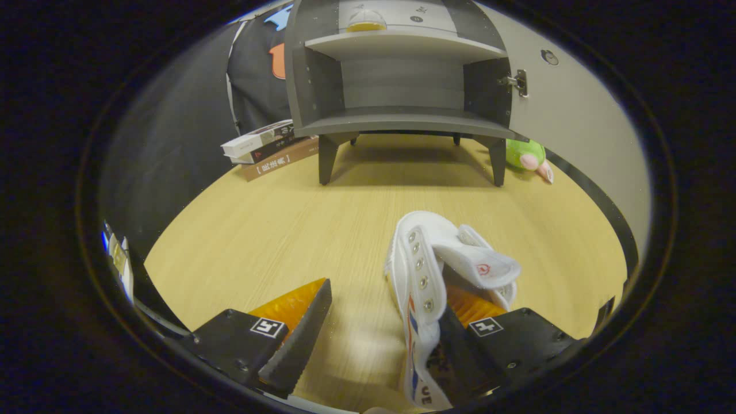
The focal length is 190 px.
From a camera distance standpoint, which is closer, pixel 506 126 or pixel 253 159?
pixel 506 126

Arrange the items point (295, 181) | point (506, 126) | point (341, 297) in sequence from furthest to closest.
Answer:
point (295, 181), point (506, 126), point (341, 297)

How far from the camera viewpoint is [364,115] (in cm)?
29.6

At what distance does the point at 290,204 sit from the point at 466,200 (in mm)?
298

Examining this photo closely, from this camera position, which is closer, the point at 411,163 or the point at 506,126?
the point at 506,126

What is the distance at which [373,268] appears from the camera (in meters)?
0.19

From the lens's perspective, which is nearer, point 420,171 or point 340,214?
point 340,214

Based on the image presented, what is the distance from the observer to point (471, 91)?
334 millimetres

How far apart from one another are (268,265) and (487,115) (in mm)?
510

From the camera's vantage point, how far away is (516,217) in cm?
23.7

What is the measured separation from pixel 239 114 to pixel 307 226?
0.89 meters

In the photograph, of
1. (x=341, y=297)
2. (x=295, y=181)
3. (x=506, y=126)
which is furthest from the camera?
(x=295, y=181)

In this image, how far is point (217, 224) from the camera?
0.825 feet

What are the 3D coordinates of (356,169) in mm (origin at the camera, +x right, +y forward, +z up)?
(-36, 390, 98)

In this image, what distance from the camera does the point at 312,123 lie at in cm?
26.6

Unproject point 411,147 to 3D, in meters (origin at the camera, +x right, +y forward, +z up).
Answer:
(0.109, 0.497, 0.204)

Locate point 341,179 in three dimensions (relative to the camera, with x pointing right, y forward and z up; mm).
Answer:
(-64, 361, 70)

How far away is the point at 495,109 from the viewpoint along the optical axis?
25.8cm

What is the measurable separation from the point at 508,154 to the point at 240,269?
0.62 metres

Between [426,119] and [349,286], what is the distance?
0.910 feet

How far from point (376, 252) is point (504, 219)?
20.5 cm

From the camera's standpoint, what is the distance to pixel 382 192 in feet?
1.03

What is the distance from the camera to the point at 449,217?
0.25 m
